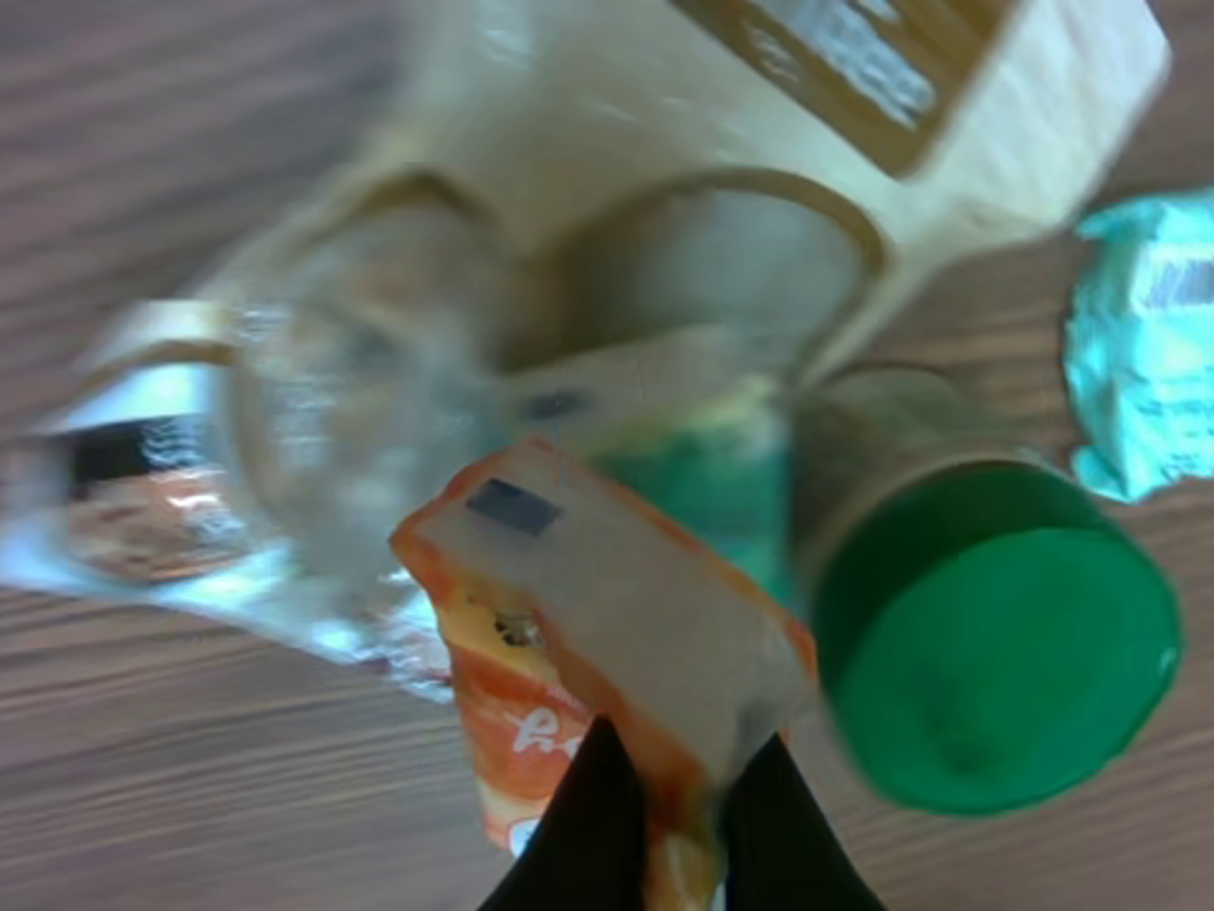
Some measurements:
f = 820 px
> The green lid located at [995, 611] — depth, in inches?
5.5
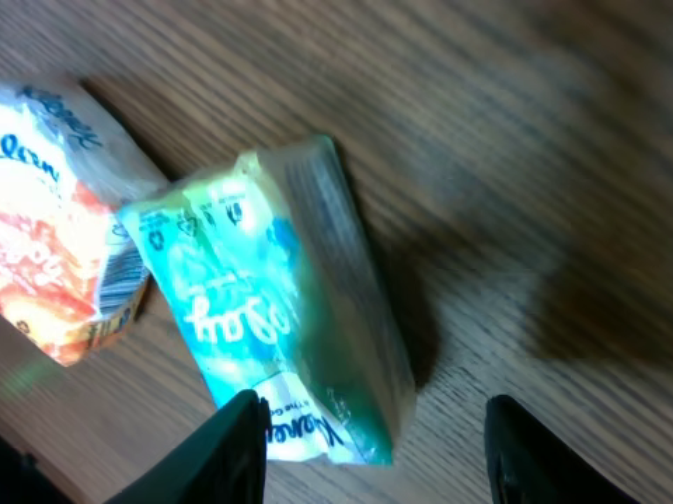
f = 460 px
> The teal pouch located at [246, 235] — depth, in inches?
3.6
